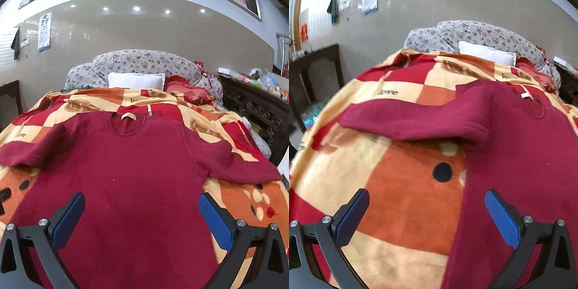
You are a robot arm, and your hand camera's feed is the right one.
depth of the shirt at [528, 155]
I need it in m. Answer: 0.207 m.
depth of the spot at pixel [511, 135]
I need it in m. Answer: 0.237 m.
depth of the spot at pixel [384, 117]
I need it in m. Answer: 0.224 m.
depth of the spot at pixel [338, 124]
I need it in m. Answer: 0.225 m.
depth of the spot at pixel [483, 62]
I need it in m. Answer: 0.498 m.
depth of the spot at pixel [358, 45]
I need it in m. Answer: 1.018 m.
